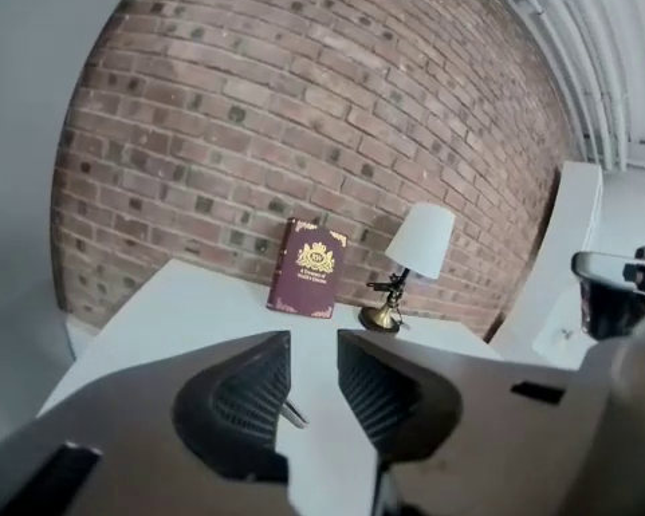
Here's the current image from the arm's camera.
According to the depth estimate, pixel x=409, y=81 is 43cm from the camera.
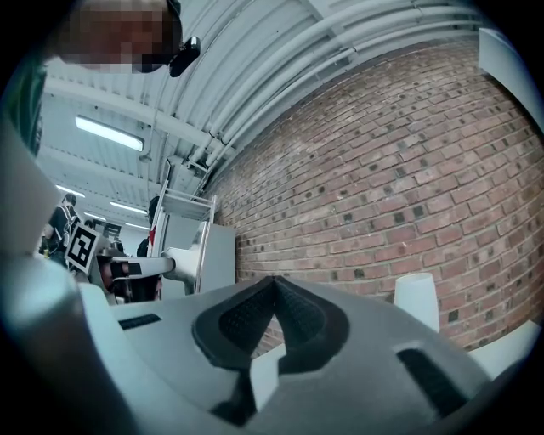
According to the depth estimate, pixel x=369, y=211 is 45cm from the camera.
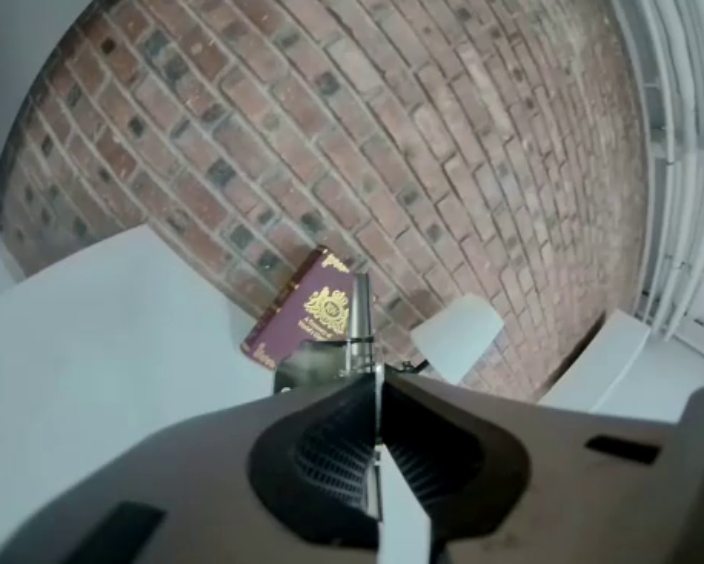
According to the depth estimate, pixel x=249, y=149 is 34cm from the camera.
